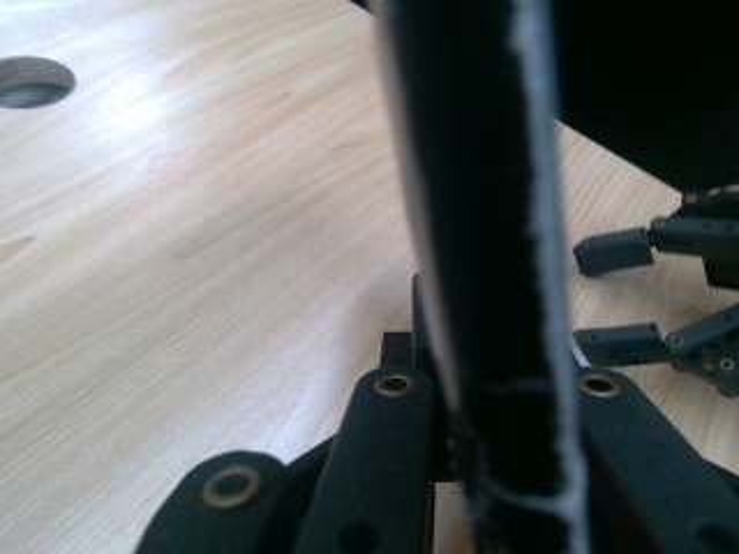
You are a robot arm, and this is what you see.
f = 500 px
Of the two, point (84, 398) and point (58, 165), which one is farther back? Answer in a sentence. Comparing how far point (84, 398) and point (58, 165) are from the camera, the farther is point (58, 165).
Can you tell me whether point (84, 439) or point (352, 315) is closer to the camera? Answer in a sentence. In the depth comparison of point (84, 439) and point (352, 315), the closer one is point (84, 439).
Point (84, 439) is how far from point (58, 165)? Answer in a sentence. The 3D distance between point (58, 165) and point (84, 439) comes to 15.1cm.
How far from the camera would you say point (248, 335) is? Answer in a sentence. The depth at point (248, 335) is 23.2cm.
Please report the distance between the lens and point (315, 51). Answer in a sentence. The range from the camera to point (315, 51) is 37.6cm.
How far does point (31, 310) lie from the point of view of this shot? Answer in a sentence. The image puts point (31, 310) at a depth of 22.4cm.
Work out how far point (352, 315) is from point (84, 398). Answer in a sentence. The vector from point (352, 315) to point (84, 398) has a length of 11.4cm.
